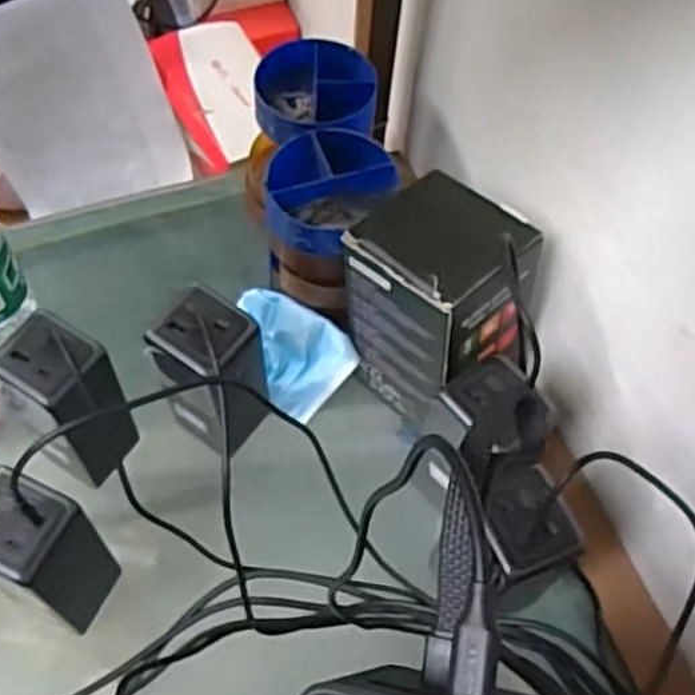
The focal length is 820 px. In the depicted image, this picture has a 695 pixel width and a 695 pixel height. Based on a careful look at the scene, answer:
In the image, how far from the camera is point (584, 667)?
420 mm

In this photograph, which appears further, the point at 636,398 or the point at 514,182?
the point at 514,182

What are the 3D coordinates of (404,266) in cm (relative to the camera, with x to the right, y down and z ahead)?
(3.2, -4.6, 46.5)

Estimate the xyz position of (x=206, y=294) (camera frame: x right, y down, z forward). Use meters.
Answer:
(-0.083, -0.031, 0.475)

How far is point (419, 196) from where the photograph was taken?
1.623ft

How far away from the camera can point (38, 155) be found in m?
0.82

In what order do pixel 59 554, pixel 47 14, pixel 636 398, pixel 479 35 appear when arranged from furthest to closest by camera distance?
pixel 47 14, pixel 479 35, pixel 636 398, pixel 59 554

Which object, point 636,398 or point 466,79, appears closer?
point 636,398

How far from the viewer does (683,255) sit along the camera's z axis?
0.40 metres

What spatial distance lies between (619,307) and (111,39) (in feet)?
1.75

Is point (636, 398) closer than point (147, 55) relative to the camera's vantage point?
Yes

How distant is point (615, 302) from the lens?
46.9 cm

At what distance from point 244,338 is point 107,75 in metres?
0.44

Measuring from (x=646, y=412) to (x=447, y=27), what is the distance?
0.984ft

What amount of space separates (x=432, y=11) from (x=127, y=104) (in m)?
0.33

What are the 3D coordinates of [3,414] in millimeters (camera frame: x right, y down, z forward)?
(-234, 45, 543)

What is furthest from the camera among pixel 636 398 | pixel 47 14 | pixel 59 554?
pixel 47 14

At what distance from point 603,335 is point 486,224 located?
9.6 centimetres

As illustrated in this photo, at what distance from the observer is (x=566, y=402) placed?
0.57 metres

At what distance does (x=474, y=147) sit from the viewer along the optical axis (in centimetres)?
58.7

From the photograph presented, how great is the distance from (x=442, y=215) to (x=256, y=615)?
0.816 ft

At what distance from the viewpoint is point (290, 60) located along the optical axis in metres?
0.59

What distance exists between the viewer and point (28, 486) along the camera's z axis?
39.4cm
